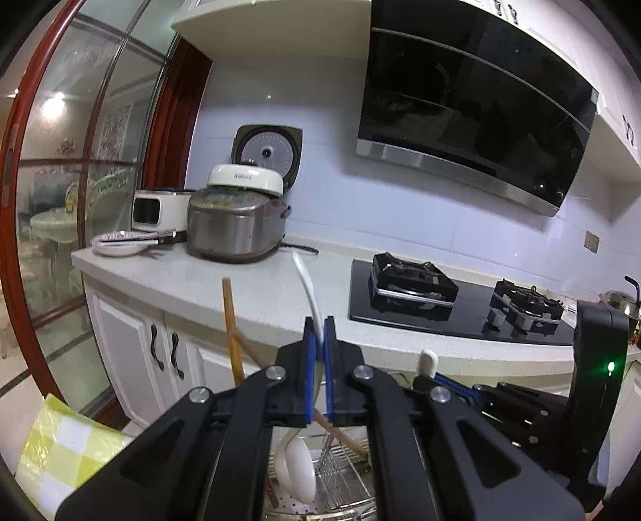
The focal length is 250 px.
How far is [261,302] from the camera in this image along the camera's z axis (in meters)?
0.43

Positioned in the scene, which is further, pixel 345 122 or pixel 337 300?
pixel 345 122

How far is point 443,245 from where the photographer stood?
870 mm

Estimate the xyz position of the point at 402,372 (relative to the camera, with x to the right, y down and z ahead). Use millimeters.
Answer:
(139, 183, 375)

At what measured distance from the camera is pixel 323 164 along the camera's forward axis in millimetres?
864

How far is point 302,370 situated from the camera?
0.08 m

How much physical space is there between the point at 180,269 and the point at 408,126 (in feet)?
2.50

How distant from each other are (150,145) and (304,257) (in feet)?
2.71

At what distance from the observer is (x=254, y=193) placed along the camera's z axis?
0.59 meters

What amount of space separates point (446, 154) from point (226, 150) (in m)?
0.84

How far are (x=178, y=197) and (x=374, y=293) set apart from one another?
62.0 centimetres

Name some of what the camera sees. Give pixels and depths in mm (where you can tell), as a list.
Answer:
- white spoon (299, 469)
- wire utensil rack (345, 473)
- gas hob (417, 281): 553 mm
- rice cooker (236, 225): 574 mm
- kitchen counter (192, 281): 464 mm

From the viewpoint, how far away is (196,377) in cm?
46.3

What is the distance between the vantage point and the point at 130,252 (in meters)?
0.51

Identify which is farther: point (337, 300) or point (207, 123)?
point (207, 123)

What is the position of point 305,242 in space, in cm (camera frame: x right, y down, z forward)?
(-5.5, -8.1, 92.3)

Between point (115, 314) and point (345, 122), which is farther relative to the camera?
point (345, 122)

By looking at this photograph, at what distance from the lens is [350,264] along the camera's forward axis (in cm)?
78.7
